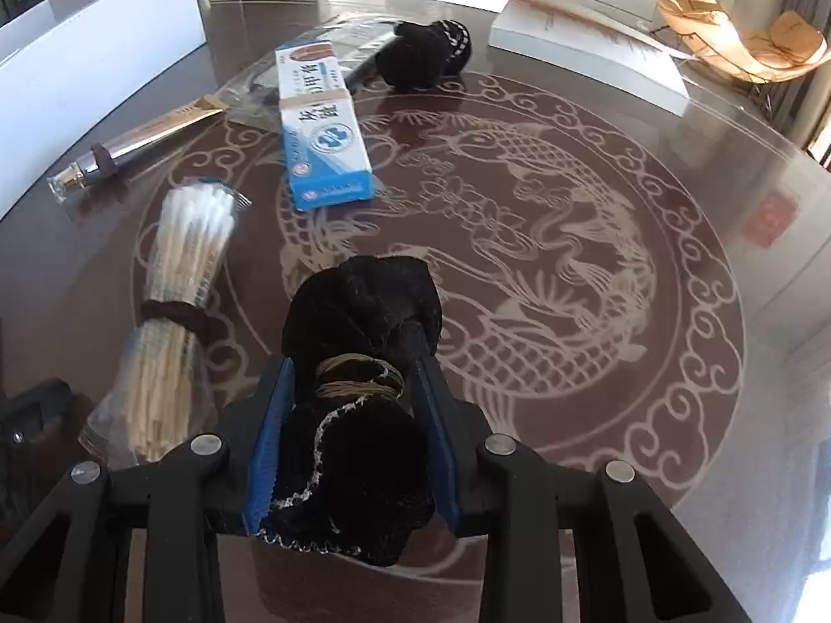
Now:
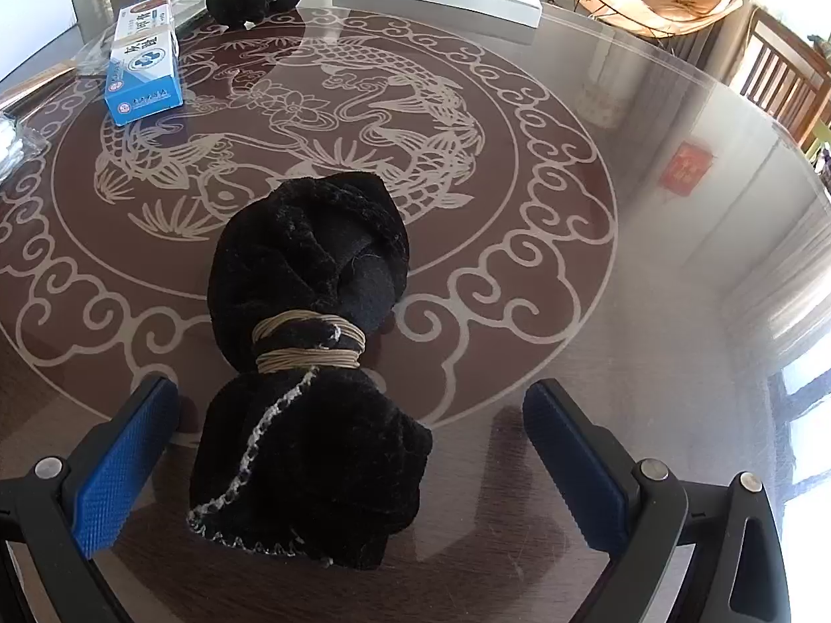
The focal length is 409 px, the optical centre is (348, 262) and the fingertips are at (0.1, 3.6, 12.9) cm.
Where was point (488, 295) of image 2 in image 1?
[650, 448]
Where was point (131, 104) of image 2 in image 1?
[318, 192]
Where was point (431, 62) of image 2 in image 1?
[604, 169]
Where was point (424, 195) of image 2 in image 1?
[612, 346]
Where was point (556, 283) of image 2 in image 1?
[695, 434]
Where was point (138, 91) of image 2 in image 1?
[329, 181]
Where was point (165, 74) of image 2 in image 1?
[362, 167]
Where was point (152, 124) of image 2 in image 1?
[341, 217]
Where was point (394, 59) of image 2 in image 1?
[572, 162]
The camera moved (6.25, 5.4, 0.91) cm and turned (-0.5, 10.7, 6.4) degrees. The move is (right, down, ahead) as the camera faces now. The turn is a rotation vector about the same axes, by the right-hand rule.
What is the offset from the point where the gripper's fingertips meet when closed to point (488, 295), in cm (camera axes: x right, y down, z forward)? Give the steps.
In image 1: (650, 448)
Lens distortion: too large to triangulate
Estimated depth ≈ 14.2 cm
Right of the camera ≈ 5.1 cm
Down from the camera ≈ 1.2 cm
From the fingertips = (right, down, depth) - fingertips = (5.1, 1.2, 14.2) - (0.1, 3.6, 12.9) = (5.0, -2.4, 1.3) cm
Between the fingers? no
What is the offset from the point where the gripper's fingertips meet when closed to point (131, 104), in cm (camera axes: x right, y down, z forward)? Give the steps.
In image 1: (318, 192)
Lens distortion: too large to triangulate
Estimated depth ≈ 19.0 cm
Right of the camera ≈ -11.9 cm
Down from the camera ≈ -8.7 cm
From the fingertips = (right, down, depth) - fingertips = (-11.9, -8.7, 19.0) - (0.1, 3.6, 12.9) = (-12.0, -12.3, 6.1) cm
Between the fingers? no
